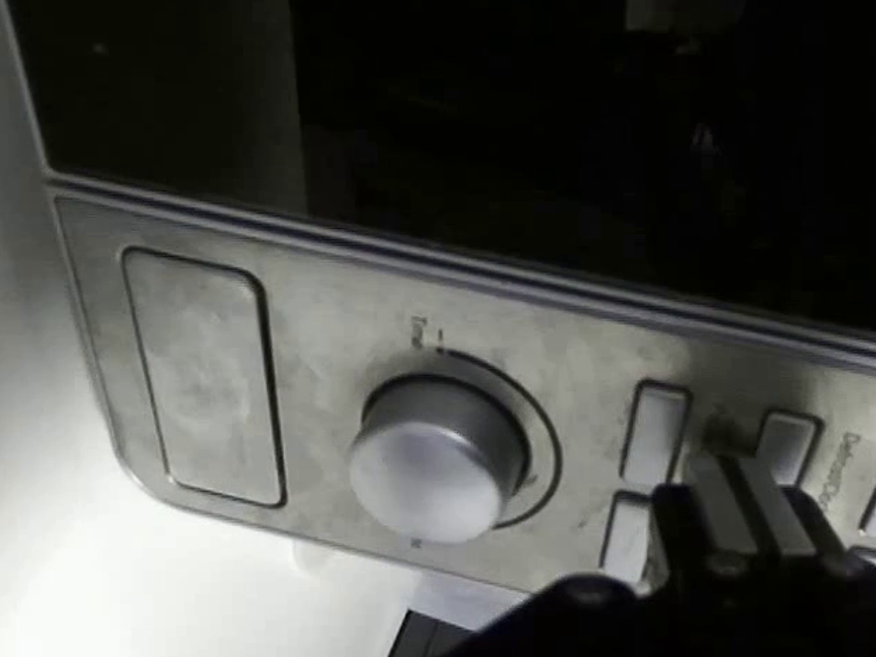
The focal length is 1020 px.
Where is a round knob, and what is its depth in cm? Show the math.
Location: (440, 439)
Opposite edges: (361, 430), (514, 491)
Span in the image = √((514 − 361)² + (491 − 430)²) = 165 px
Physical span ≈ 2.9 cm
Distance from the camera = focal length × physical span / span in the image = 1020 × 2.9 / 165 = 17.9 cm
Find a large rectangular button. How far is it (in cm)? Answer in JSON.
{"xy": [199, 302], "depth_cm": 18.5}
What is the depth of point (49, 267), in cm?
20.6
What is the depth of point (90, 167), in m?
0.17
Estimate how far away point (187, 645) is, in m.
0.31
